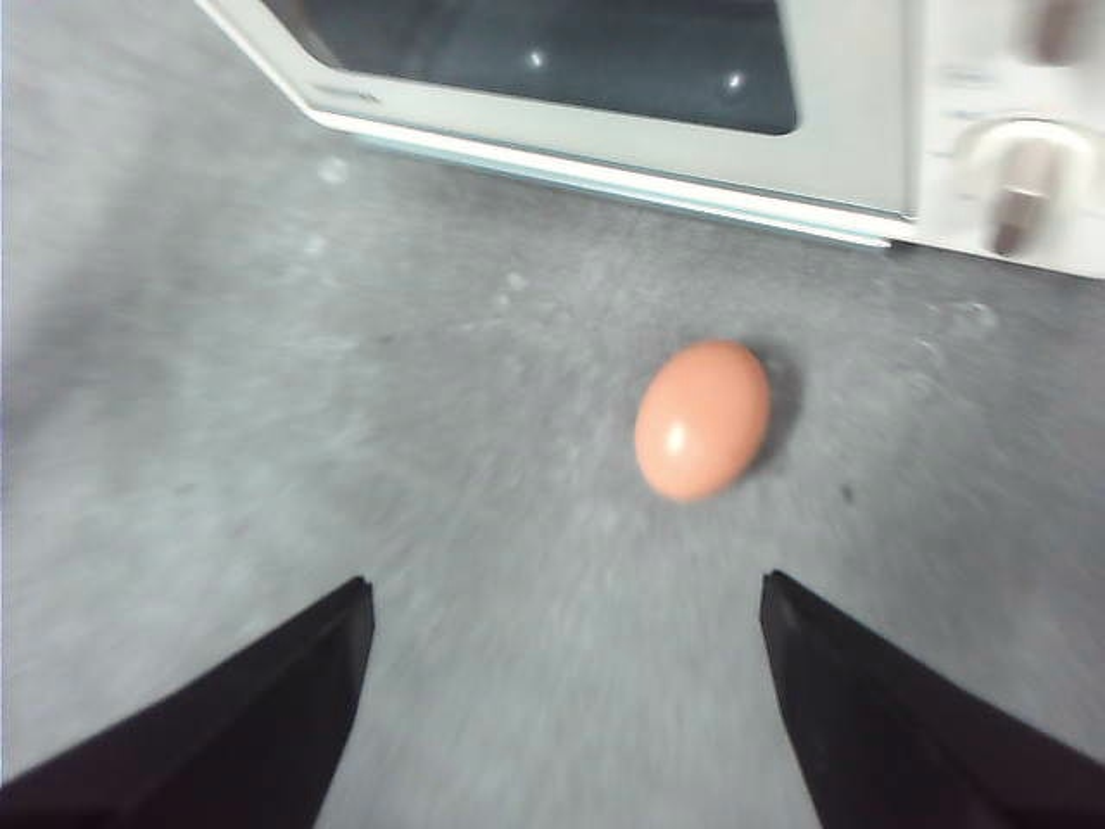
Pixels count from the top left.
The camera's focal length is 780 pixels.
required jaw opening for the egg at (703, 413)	4.5 centimeters
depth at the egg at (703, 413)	26.4 centimeters
